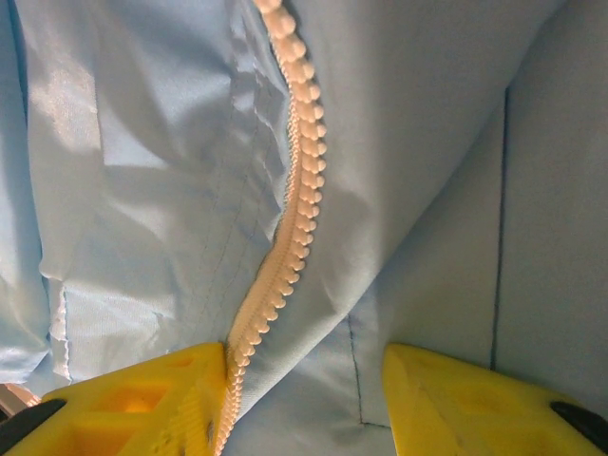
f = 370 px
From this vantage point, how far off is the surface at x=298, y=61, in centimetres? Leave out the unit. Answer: 6.4
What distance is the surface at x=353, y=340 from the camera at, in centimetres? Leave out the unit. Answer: 8.8
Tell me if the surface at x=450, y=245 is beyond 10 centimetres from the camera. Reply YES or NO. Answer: NO
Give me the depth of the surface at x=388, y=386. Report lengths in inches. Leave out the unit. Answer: 3.5
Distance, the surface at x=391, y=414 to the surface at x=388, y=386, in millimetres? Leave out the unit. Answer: 6
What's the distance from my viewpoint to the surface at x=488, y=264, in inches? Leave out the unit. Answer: 2.8
